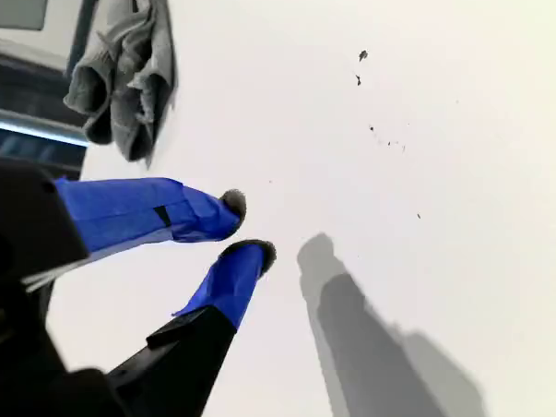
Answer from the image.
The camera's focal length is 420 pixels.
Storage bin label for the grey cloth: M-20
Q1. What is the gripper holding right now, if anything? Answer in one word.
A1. Nothing

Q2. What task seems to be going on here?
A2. The robot seems to be getting ready to wipe the dark specks off the white surface.

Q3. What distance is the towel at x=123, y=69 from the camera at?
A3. 17 inches

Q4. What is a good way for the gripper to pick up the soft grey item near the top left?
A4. Pinch a raised fold of the fabric between the fingertips and lift it gently.

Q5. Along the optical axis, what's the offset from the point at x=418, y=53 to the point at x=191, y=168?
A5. 6 inches

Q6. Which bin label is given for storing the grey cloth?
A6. The grey cloth goes in the bin labelled M-20.

